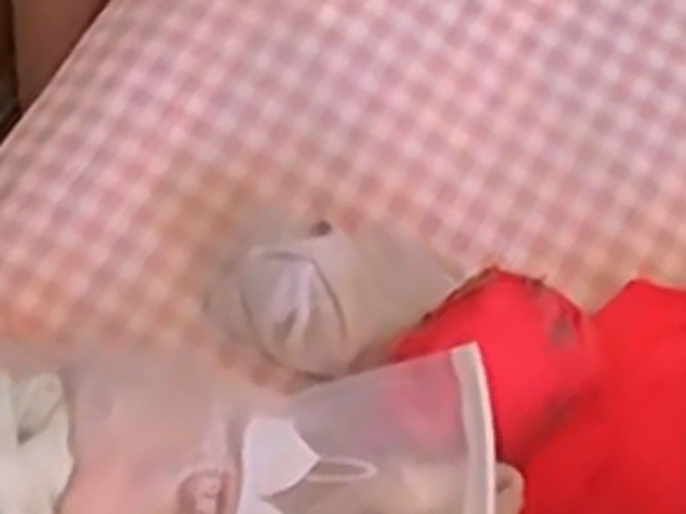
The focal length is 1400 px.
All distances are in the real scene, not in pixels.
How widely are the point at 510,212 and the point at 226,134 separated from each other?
122 millimetres

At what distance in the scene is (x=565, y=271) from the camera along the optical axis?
58.5 centimetres

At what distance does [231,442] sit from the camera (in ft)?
1.540

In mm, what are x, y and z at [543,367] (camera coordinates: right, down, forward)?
(70, 39, 496)

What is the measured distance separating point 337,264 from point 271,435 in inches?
3.66

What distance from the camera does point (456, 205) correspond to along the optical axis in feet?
1.938

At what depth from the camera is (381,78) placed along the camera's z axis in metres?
0.606

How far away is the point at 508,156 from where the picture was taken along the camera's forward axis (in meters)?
0.604

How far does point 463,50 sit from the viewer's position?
0.617 meters

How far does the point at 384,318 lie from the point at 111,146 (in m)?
0.142

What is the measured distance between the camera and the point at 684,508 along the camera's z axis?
20.66 inches

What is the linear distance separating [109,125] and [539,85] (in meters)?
0.185

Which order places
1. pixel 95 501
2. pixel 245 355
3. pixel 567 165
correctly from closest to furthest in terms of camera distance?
pixel 95 501 < pixel 245 355 < pixel 567 165

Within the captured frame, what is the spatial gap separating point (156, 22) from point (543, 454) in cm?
24.7

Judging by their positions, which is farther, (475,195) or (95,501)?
(475,195)

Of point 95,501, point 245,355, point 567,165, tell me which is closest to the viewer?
point 95,501

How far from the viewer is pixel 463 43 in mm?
618

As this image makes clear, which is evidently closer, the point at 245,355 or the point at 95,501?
the point at 95,501

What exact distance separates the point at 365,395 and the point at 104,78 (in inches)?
7.85

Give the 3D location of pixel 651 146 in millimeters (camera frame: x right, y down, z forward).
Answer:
(129, -46, 613)

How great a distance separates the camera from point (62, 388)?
1.652 feet

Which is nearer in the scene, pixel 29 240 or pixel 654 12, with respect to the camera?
pixel 29 240

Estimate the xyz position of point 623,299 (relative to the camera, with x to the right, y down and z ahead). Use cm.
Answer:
(11.3, 1.8, 58.3)
